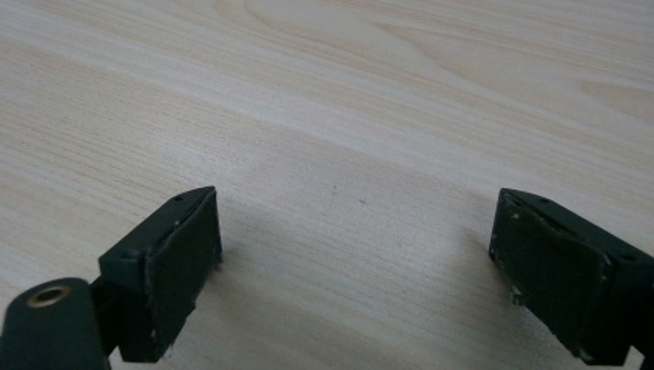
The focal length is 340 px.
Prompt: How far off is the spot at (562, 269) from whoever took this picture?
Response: 0.066 m, roughly.

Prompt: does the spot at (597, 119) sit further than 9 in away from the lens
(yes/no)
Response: no

